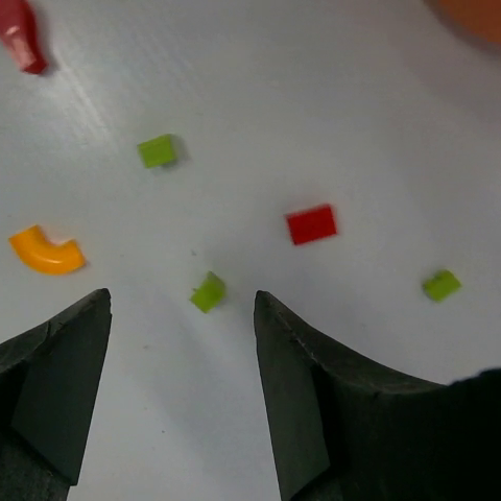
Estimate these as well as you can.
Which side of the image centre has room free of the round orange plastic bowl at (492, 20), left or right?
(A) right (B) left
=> B
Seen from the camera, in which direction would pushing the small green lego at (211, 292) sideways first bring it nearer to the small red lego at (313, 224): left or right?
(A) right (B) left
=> A
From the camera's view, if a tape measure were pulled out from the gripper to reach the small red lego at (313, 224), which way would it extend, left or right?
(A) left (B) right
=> B
